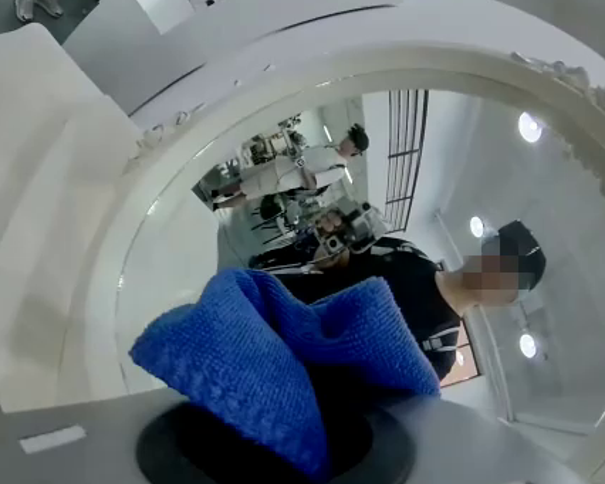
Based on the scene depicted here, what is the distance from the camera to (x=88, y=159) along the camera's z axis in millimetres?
267

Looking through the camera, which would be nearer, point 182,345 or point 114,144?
point 182,345

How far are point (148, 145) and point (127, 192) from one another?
12.3cm

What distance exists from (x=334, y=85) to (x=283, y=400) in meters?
0.37

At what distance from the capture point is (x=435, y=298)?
22.65 inches

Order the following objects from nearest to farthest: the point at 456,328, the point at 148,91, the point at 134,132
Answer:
the point at 134,132 → the point at 456,328 → the point at 148,91

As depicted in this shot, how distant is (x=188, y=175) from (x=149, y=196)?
63 millimetres

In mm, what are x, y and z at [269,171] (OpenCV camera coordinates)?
(-327, -718, 2096)

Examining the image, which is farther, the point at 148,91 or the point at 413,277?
the point at 148,91

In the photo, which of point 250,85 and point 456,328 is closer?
point 250,85

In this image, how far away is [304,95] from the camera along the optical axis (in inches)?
11.38

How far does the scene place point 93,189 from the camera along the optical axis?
264 millimetres

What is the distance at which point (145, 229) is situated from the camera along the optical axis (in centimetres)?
24.8

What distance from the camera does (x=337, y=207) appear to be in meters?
0.46

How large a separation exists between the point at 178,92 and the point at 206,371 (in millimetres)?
1281

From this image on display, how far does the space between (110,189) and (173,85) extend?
3.194 ft

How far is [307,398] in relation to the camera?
6.4 cm

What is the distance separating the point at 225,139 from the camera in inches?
11.30

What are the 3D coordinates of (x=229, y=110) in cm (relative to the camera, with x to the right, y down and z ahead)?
(-9.8, -18.7, 26.6)

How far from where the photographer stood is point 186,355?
53mm

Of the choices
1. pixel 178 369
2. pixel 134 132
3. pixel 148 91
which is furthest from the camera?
pixel 148 91

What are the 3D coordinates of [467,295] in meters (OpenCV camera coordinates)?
(0.499, 0.153, 0.556)

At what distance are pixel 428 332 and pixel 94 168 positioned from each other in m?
0.84
